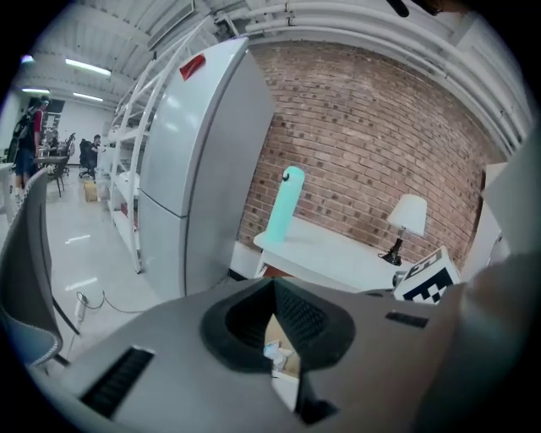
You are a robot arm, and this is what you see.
Query: Please give distance of point (361, 211) from point (165, 255). Report lengths in millimeters.
Result: approximately 1180 millimeters
Query: Depth to point (311, 246), please. Report lengths in millimeters.
Result: approximately 436 millimeters
Query: What's the length of the vector from point (170, 269) to point (312, 258)? Report lengths in millimeters.
Result: approximately 664 millimeters
Query: I want the one farther from the camera, point (169, 267) or point (312, 258).
Result: point (169, 267)
Query: Please report the distance between the lens and point (165, 255). Report lengths in millimeters.
Result: approximately 509 millimeters
